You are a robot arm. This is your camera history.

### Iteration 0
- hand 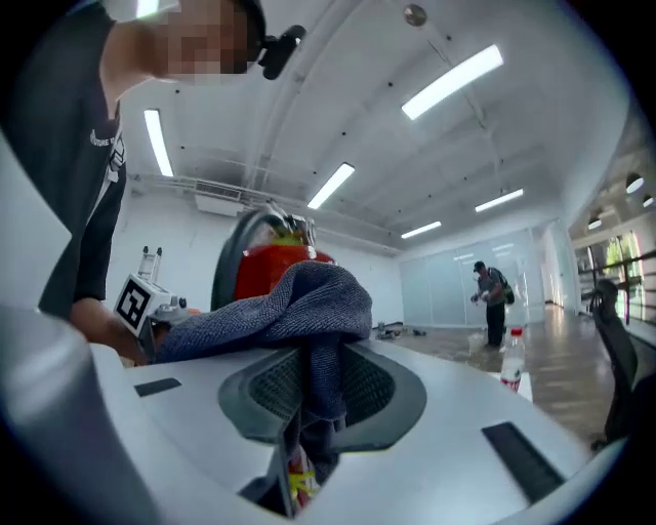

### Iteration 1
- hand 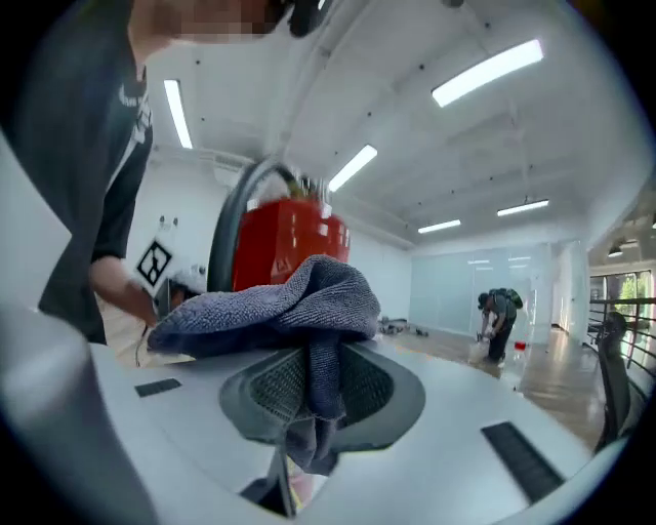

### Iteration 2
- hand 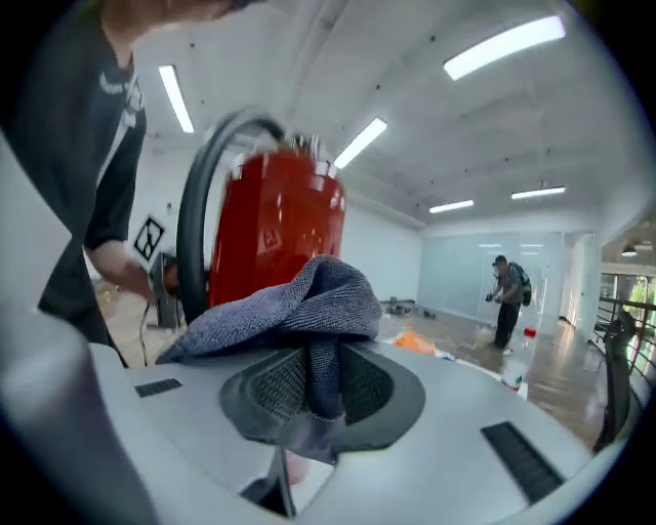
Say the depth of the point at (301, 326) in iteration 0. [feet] About 0.3 feet
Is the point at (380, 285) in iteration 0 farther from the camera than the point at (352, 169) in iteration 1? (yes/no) Yes
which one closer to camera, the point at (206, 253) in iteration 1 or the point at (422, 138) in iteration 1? The point at (422, 138) in iteration 1
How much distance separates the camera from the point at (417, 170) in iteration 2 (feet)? About 11.5 feet
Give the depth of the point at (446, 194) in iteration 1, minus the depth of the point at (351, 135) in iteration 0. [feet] 3.8 feet
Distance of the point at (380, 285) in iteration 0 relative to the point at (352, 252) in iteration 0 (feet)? About 5.5 feet
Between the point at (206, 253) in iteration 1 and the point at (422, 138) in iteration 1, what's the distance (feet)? About 16.9 feet
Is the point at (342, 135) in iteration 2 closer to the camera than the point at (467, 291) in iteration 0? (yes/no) Yes
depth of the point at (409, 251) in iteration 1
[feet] About 19.5 feet
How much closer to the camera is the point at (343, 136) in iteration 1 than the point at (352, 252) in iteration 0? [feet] 8.7 feet
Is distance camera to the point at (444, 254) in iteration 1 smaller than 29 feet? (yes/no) Yes
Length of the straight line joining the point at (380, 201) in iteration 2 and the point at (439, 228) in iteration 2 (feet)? About 8.3 feet
